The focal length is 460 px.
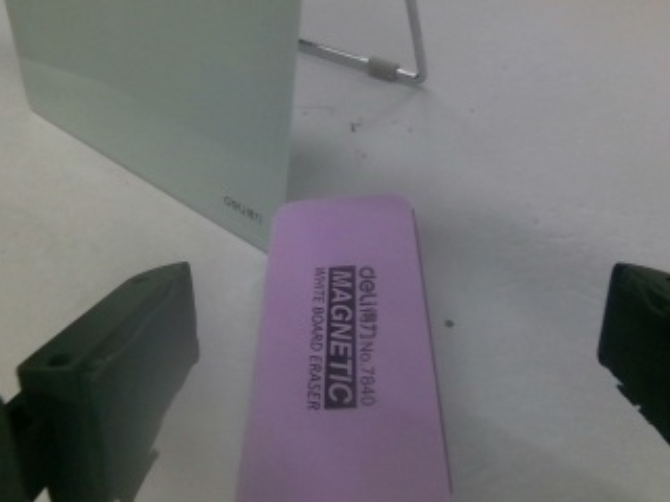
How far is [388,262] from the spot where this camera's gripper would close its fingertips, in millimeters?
34

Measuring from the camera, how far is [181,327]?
8.8cm

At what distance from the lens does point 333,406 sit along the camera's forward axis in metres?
0.118

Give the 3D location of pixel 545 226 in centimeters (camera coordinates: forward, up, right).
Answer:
(18.3, 1.0, 8.7)

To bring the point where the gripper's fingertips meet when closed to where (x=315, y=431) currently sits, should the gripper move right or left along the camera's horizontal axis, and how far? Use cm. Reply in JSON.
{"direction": "left", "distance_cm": 1.9}

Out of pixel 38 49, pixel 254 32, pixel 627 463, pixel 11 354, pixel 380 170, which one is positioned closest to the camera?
pixel 627 463

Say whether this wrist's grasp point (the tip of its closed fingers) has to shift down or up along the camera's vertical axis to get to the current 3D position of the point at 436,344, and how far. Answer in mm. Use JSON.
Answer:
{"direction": "down", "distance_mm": 26}

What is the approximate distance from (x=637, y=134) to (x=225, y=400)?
0.219 m

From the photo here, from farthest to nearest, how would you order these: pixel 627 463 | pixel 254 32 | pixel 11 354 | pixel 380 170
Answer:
pixel 380 170
pixel 11 354
pixel 254 32
pixel 627 463

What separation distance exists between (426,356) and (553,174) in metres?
0.125

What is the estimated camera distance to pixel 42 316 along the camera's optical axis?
0.183 metres

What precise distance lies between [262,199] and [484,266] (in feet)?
0.296

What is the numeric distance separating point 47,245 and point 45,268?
14 millimetres

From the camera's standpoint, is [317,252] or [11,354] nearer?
[317,252]

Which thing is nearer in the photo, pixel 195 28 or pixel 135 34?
pixel 195 28

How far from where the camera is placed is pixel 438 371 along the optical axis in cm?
15.0

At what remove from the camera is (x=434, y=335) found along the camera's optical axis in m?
0.158

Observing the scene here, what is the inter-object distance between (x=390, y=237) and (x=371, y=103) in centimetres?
12.8

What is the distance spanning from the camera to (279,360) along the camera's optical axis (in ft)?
0.421

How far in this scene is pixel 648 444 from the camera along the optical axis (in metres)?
0.128

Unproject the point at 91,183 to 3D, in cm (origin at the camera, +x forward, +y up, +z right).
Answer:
(23.4, 3.4, -12.3)

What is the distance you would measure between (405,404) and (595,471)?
2.42 inches

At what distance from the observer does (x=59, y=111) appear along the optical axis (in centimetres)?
26.4

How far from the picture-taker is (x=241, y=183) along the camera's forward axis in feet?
0.604

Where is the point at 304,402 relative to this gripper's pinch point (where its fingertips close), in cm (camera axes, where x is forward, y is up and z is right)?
(0.8, -3.3, -2.2)

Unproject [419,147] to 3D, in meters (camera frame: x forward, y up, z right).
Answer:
(0.224, 0.051, 0.042)

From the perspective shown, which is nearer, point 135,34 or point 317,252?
point 317,252
